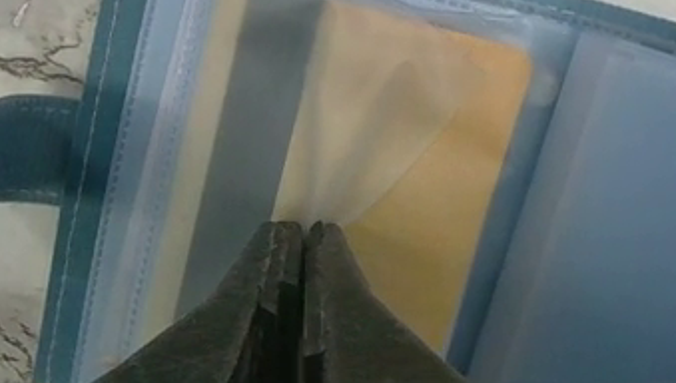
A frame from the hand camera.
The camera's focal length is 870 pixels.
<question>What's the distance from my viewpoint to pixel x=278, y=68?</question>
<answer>0.145 m</answer>
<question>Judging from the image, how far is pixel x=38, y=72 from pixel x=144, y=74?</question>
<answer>0.022 m</answer>
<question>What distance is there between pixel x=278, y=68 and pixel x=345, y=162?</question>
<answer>0.020 m</answer>
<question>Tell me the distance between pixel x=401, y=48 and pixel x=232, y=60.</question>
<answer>0.029 m</answer>
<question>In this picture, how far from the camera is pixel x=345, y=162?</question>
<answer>0.146 m</answer>
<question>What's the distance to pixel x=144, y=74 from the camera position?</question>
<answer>0.153 m</answer>
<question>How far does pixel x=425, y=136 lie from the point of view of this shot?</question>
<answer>0.144 m</answer>
